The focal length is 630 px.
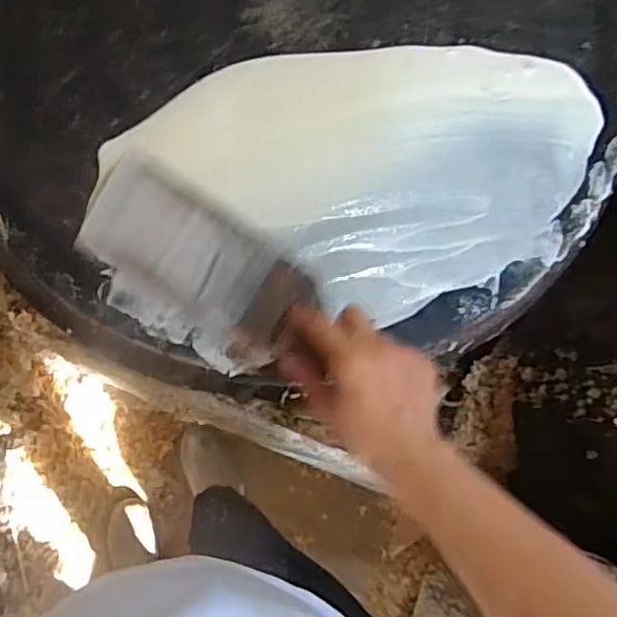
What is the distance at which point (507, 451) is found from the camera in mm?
1023

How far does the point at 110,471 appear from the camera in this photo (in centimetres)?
117.1

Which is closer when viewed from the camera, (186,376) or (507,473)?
(186,376)

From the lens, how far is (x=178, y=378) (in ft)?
1.68

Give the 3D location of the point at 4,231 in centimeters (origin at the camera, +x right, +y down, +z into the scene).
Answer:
(-25.9, -6.7, 49.4)

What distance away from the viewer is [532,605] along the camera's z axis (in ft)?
1.22

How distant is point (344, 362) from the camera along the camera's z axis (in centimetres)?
43.9

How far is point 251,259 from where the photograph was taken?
499mm

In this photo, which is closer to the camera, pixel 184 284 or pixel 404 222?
pixel 184 284

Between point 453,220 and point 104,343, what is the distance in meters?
0.31

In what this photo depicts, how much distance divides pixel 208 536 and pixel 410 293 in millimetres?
703

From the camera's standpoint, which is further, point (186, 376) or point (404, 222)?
point (404, 222)

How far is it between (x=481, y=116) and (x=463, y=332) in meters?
0.18

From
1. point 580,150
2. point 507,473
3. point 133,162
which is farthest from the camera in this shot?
point 507,473

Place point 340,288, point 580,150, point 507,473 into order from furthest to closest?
point 507,473, point 580,150, point 340,288

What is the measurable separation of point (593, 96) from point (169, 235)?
1.247ft

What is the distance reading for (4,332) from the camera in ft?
3.56

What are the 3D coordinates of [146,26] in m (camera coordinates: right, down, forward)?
(-0.143, -0.243, 0.528)

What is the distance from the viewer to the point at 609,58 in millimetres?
621

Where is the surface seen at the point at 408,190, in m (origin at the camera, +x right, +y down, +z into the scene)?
(0.076, -0.101, 0.571)

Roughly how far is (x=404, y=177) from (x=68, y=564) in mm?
986

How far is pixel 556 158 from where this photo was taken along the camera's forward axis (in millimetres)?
596

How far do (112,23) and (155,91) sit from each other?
7.3 cm
